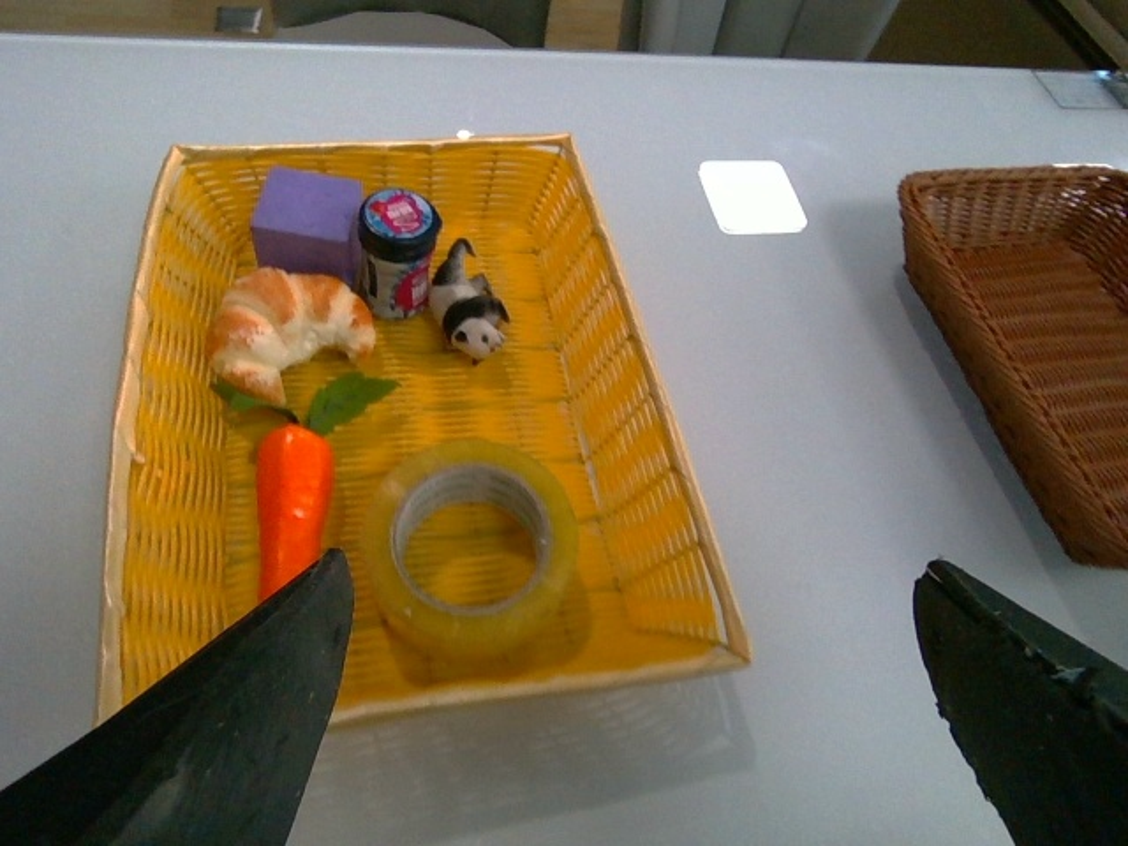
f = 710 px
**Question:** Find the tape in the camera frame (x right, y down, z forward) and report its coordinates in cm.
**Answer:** -5.4, 2.1, 37.4

